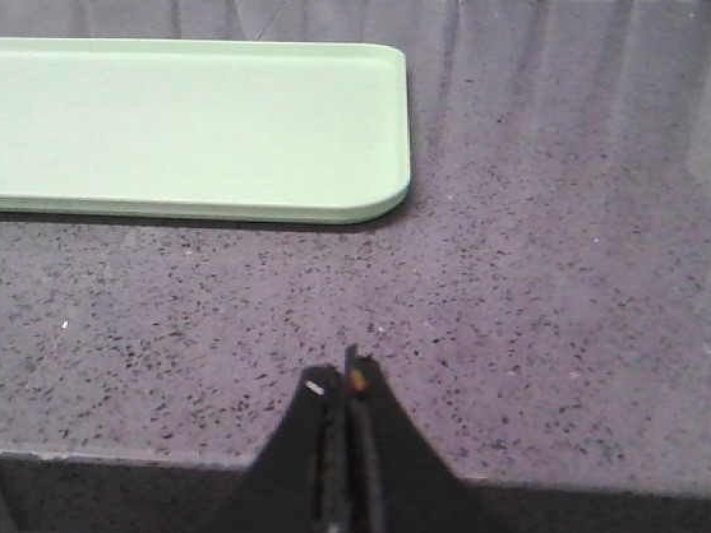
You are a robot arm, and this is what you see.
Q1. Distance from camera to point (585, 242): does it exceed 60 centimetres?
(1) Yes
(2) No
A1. (2)

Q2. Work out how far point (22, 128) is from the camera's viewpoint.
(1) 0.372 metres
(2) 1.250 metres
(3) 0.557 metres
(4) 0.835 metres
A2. (1)

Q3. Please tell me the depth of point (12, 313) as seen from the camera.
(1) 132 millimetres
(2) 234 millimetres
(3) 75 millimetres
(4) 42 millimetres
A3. (2)

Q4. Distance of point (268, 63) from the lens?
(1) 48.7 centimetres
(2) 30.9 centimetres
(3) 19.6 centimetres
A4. (1)

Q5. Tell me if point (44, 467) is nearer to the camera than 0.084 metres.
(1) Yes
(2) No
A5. (2)

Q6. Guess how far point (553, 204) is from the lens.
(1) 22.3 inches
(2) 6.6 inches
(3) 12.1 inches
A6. (3)

